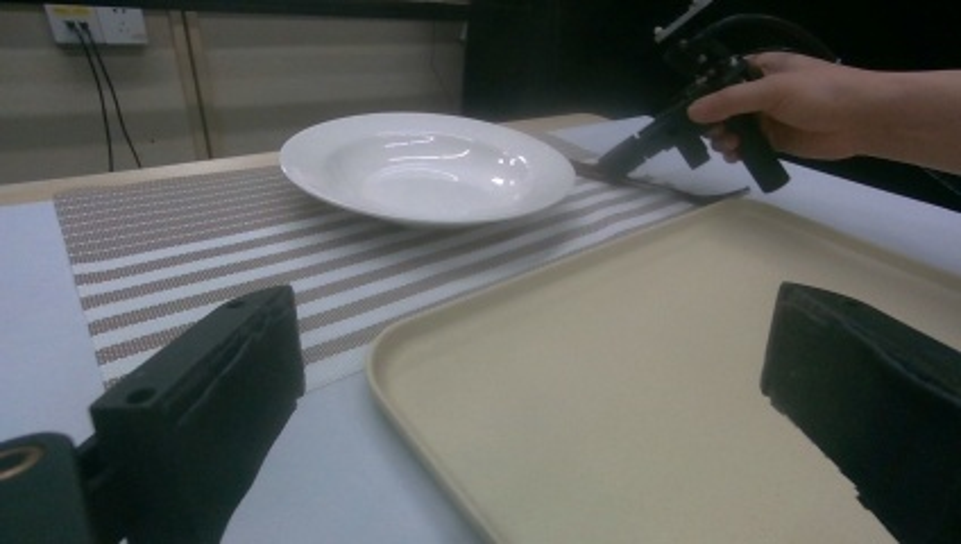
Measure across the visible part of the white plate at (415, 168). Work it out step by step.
Actual size ≈ 20.6 cm
Opposite edges: (284, 170), (572, 170)
Apparent size = 572 − 284 = 288 px
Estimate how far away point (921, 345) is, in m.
0.07
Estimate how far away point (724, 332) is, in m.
0.27
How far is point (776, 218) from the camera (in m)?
0.41
